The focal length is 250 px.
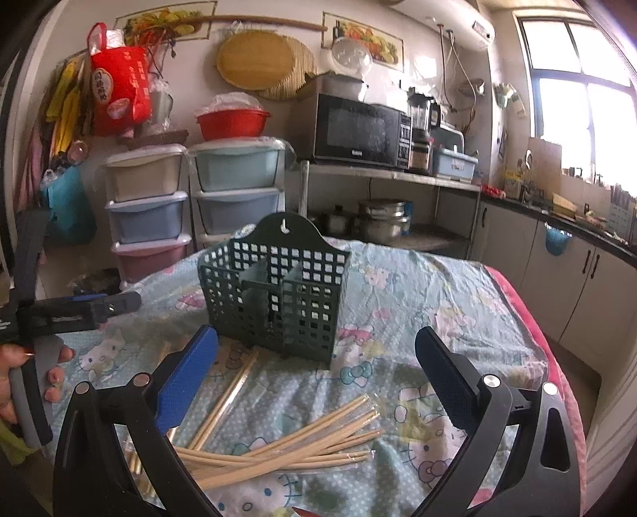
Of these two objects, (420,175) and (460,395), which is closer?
(460,395)

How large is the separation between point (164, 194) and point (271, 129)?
59.5 centimetres

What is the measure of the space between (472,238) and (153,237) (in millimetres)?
1681

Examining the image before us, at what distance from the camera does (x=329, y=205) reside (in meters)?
1.278

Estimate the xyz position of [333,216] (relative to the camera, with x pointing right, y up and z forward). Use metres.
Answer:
(0.080, 0.214, 1.161)

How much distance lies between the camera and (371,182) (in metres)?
1.338

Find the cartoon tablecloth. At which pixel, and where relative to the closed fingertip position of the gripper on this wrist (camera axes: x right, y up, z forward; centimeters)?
(430,302), offset (20.4, -3.7, 27.2)

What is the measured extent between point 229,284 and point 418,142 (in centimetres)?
108.1

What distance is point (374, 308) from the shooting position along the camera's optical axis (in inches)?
15.28

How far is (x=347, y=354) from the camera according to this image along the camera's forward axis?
0.284 metres

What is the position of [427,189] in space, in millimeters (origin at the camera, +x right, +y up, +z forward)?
(769, 502, 1519)

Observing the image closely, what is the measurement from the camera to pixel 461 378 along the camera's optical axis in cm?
6.6

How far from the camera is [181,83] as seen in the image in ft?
2.512

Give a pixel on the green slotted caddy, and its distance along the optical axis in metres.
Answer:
(275, 290), 0.250 metres

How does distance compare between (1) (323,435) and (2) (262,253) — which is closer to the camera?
(1) (323,435)

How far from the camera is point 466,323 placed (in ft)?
1.116

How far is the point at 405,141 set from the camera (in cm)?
93.6

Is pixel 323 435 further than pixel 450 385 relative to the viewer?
Yes

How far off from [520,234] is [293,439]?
1481mm
